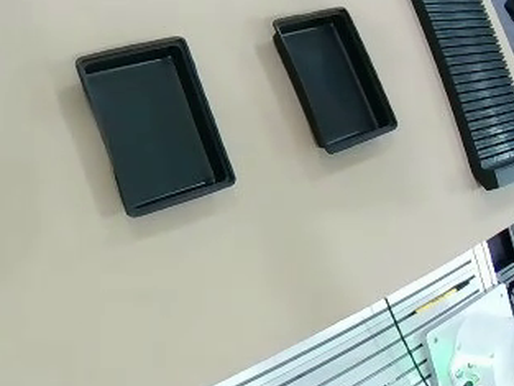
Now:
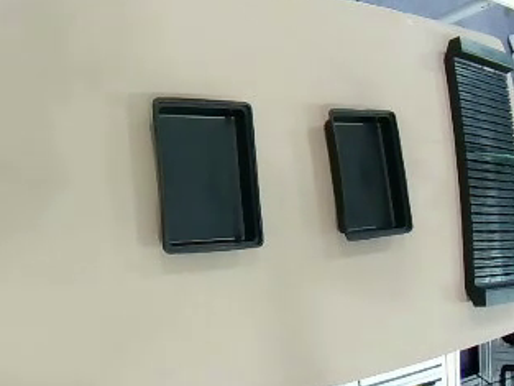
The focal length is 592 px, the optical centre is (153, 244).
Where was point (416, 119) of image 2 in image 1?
[371, 9]
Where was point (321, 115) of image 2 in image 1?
[266, 30]
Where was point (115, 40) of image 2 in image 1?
[23, 12]
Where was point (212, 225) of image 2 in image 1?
[174, 176]
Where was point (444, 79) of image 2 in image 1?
out of view
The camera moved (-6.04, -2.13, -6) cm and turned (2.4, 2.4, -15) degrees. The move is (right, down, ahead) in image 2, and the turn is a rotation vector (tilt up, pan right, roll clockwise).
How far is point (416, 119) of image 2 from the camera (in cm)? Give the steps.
Same point in image 1: (371, 9)
Lens distortion: too large to triangulate
Depth ≈ 91.4 cm
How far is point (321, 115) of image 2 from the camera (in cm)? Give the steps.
Same point in image 1: (266, 30)
Lens distortion: too large to triangulate
Depth ≈ 83.2 cm
